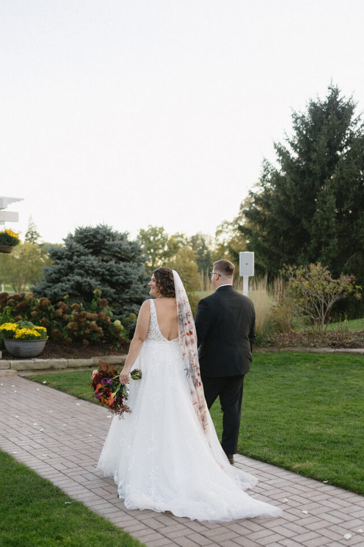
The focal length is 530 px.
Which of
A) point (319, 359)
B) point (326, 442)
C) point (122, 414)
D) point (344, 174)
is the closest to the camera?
point (122, 414)

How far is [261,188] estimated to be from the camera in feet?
133

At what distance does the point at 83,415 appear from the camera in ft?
24.3

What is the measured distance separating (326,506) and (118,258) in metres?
10.5

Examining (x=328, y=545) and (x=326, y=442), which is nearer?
(x=328, y=545)

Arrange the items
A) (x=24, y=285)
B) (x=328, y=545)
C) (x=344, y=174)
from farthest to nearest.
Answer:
(x=24, y=285), (x=344, y=174), (x=328, y=545)

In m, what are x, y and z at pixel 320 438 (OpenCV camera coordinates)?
(1.56, 1.86, 6.06)

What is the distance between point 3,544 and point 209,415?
1.92m

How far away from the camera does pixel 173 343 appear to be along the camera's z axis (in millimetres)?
4615

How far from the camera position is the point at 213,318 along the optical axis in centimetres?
490

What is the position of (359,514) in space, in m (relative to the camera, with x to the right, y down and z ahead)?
(1.36, 1.84, 4.12)

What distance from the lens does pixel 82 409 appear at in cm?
779

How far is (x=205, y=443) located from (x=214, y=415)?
2.84 metres

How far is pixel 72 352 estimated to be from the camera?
12.0 meters

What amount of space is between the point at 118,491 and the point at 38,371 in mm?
6938

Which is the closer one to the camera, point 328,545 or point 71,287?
point 328,545

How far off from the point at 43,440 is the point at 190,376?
255cm

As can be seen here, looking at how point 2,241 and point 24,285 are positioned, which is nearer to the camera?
point 2,241

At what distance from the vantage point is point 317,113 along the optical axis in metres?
24.2

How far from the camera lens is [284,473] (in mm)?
5112

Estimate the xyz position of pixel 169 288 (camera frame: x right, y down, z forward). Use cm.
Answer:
(-11, 13, 463)

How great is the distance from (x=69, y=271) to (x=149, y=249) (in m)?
43.5

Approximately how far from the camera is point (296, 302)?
44.8ft
